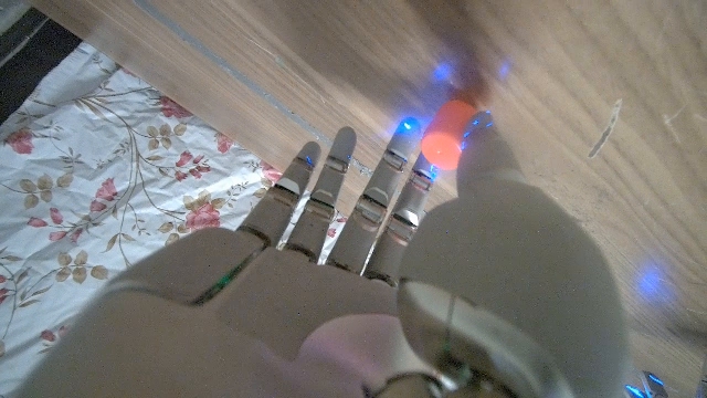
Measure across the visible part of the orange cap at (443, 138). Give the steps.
Physical size ≈ 3.8 cm
Edge pixels: (435, 164), (457, 100)
Size in the image = √((457 − 435)² + (164 − 100)²) = 68 px
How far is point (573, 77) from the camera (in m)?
0.107
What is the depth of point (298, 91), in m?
0.218
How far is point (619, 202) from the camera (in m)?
0.151
